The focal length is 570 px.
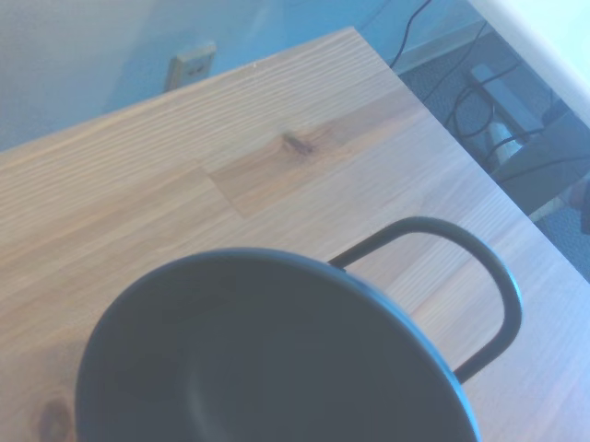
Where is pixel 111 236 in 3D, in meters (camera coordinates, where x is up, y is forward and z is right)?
(-0.006, 0.268, -0.086)

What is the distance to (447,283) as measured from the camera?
0.33 m

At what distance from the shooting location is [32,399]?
0.22m

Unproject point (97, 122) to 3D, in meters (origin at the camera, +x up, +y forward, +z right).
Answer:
(0.053, 0.298, -0.102)

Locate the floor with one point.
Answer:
(439, 81)

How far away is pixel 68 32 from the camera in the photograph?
2.386 ft

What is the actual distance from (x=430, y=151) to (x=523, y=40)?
0.17 metres

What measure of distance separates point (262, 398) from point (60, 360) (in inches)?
3.39

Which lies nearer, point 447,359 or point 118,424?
point 118,424

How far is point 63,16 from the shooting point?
2.302 feet

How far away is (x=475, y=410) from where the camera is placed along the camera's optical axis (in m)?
0.29

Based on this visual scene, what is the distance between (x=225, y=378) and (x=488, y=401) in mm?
156

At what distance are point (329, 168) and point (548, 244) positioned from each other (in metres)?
0.16

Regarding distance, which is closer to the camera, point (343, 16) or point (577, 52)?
point (577, 52)

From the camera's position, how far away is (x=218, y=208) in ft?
0.98

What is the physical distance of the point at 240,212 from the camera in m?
0.30

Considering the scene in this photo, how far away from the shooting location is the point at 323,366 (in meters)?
0.20

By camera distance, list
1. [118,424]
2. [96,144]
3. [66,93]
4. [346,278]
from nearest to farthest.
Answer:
[346,278] → [118,424] → [96,144] → [66,93]
